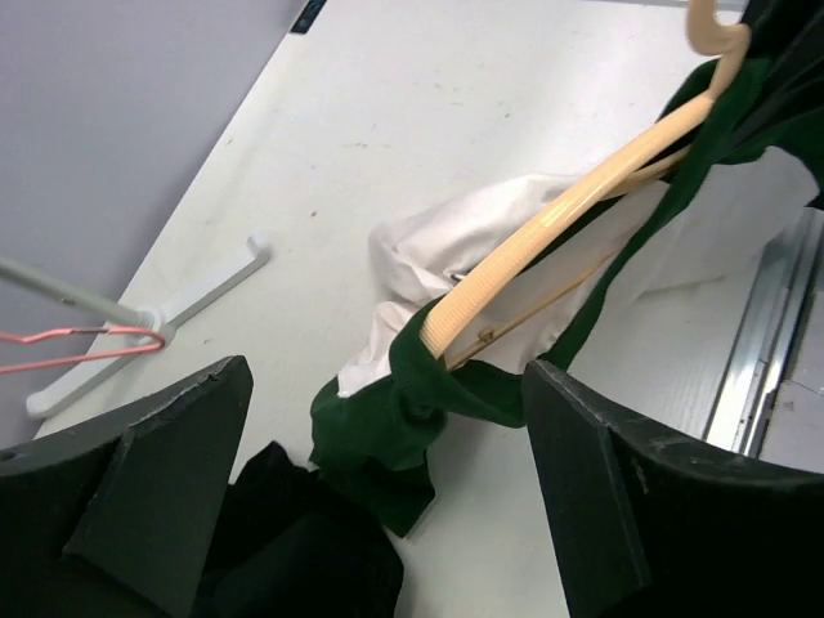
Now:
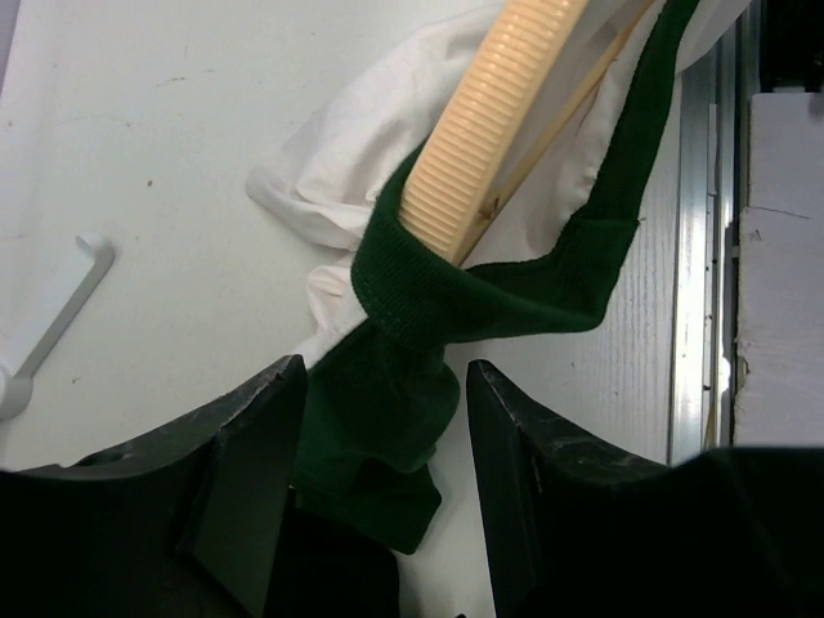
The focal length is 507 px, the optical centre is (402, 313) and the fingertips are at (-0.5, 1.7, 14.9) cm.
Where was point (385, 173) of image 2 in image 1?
[465, 261]
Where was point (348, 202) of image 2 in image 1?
[428, 271]
